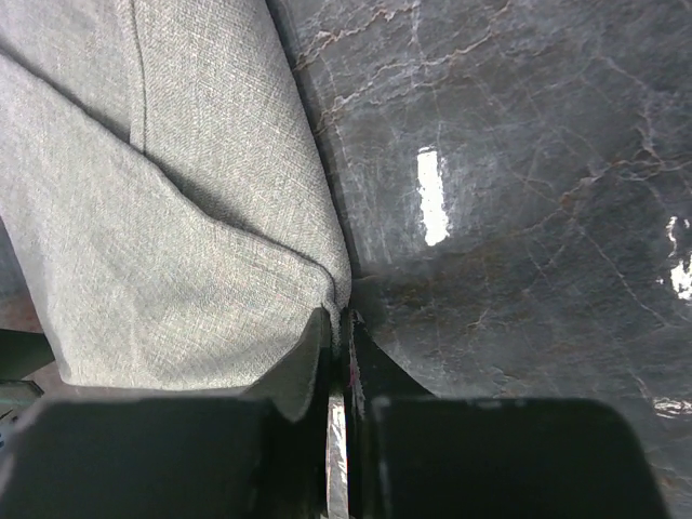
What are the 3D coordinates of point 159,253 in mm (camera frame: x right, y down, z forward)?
(-80, -3, 183)

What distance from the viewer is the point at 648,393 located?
0.352 ft

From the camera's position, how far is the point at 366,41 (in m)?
0.12

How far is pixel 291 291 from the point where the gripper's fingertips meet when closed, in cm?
2.0

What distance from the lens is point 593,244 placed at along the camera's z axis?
104mm

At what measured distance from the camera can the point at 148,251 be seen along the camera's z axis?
0.613 ft

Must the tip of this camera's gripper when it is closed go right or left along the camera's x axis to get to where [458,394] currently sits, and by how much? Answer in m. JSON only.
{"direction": "right", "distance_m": 0.039}

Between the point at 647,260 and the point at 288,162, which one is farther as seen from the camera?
the point at 288,162

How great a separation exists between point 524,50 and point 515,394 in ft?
0.31

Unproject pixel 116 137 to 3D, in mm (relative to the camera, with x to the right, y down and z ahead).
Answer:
(-96, -52, 177)

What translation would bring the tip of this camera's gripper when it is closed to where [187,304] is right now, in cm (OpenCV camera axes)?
(-6.6, -0.2, 3.4)

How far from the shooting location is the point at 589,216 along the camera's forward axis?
0.336 feet

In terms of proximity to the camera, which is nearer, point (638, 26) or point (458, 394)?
point (638, 26)

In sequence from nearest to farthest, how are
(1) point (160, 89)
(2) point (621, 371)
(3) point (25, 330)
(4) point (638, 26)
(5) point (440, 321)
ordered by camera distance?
1. (4) point (638, 26)
2. (2) point (621, 371)
3. (5) point (440, 321)
4. (1) point (160, 89)
5. (3) point (25, 330)

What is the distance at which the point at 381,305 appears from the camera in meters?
0.14

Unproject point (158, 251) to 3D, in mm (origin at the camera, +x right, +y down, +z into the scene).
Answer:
(-81, -4, 183)

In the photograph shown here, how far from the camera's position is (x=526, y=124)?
10.4cm

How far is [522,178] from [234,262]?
104mm

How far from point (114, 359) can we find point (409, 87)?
206 mm

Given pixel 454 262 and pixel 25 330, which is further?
pixel 25 330

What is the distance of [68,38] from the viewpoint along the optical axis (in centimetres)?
18.4

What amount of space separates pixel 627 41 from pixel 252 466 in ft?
0.35

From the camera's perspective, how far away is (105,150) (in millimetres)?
183

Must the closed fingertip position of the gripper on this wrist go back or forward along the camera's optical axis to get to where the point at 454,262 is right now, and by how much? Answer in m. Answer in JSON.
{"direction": "back", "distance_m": 0.024}

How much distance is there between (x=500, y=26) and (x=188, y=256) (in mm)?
135

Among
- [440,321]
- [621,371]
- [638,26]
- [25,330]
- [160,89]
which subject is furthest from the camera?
[25,330]

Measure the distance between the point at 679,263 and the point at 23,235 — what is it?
31.8cm
